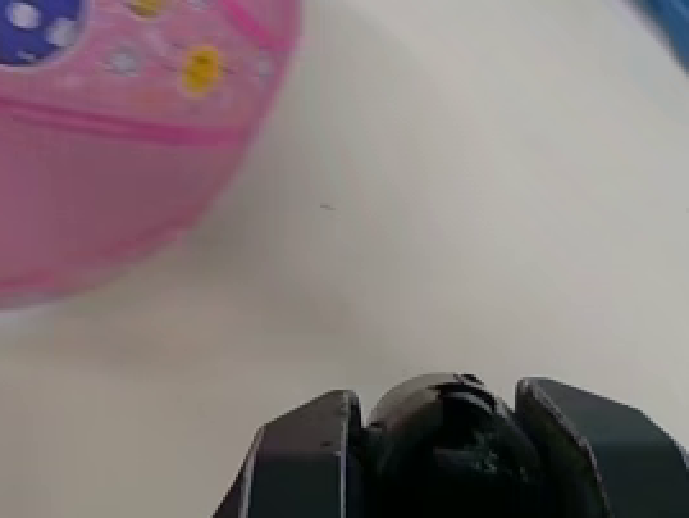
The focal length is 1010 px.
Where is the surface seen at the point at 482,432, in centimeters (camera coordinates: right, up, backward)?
(1.2, -1.5, -8.7)

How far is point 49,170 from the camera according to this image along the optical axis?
0.196 meters

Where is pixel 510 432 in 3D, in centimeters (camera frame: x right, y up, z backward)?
(1.5, -1.6, -8.8)

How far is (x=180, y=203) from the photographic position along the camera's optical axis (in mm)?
231

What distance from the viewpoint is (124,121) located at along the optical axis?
0.652 ft

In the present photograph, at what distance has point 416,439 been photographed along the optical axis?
0.281ft

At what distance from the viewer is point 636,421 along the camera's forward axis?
8.4 centimetres

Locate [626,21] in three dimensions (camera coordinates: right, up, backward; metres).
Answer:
(0.139, 0.117, -0.506)

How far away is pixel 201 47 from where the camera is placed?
20.3cm

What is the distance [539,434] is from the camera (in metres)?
0.091

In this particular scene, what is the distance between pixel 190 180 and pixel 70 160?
3.4cm

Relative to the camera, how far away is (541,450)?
90mm

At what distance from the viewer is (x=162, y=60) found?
197 millimetres
